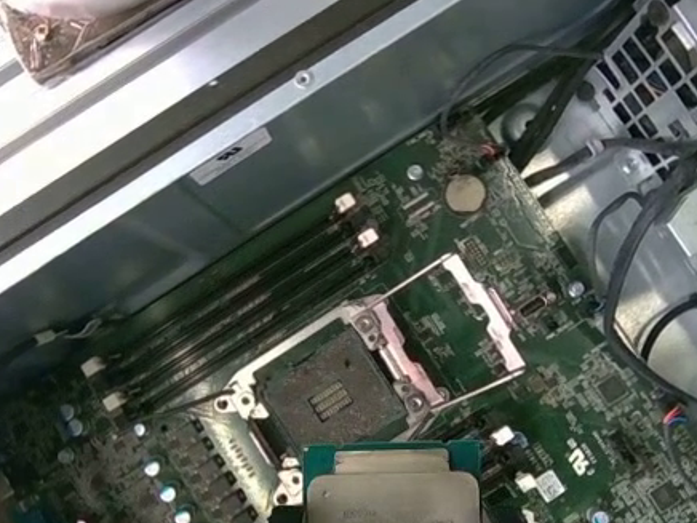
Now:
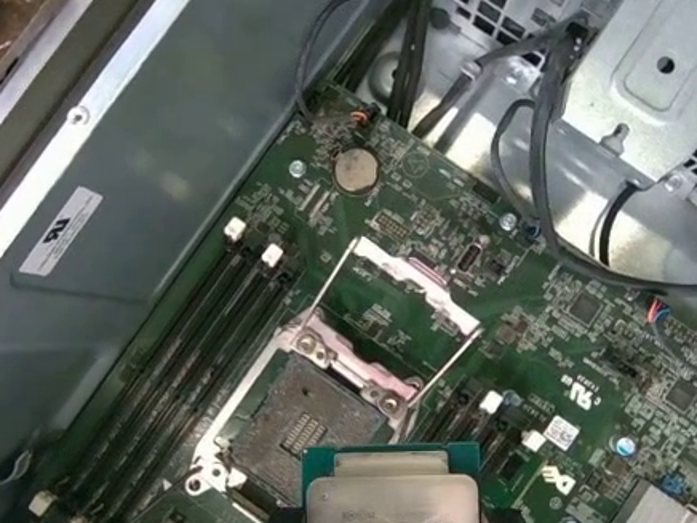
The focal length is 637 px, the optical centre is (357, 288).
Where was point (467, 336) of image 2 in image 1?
[508, 372]
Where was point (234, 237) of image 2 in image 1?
[341, 209]
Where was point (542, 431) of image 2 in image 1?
[535, 477]
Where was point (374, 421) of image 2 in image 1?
[395, 412]
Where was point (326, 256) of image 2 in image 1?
[410, 256]
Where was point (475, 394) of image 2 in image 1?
[492, 423]
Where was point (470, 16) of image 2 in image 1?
[614, 101]
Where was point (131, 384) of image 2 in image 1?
[203, 297]
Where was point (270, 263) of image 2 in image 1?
[364, 243]
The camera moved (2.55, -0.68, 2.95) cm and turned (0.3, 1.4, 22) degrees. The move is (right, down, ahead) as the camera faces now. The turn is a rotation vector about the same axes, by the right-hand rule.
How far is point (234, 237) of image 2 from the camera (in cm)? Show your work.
Match in image 1: (341, 209)
Lens distortion: small
With the camera's turn undone = (341, 209) rotated by (-0.3, -1.4, -22) degrees = (298, 227)
Disparity in x = 298 - 234 = 64 px
Pixels from centre = 298 - 357 = -59 px
Depth = (focal length * move right - pixels from centre * move ahead) / disparity = (637 * 2.55 - (-59) * 2.95) / 64 = (1624.35 - (-174.05)) / 64 = 1798.4 / 64 = 28.1 cm
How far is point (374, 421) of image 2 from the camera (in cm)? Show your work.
Match in image 1: (395, 412)
Lens distortion: small
With the camera's turn undone = (395, 412) rotated by (-0.3, -1.4, -22) degrees = (424, 395)
Disparity in x = 424 - 374 = 50 px
Pixels from centre = 424 - 357 = 67 px
Depth = (focal length * move right - pixels from centre * move ahead) / disparity = (637 * 2.55 - 67 * 2.95) / 50 = (1624.35 - 197.65) / 50 = 1426.7 / 50 = 28.5 cm
